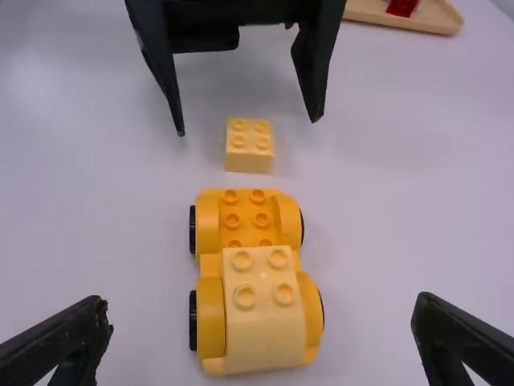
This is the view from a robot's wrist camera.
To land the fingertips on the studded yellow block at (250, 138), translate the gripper 1 cm left, 1 cm up and 14 cm forward.
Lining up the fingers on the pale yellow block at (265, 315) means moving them 0 cm right and 3 cm down.
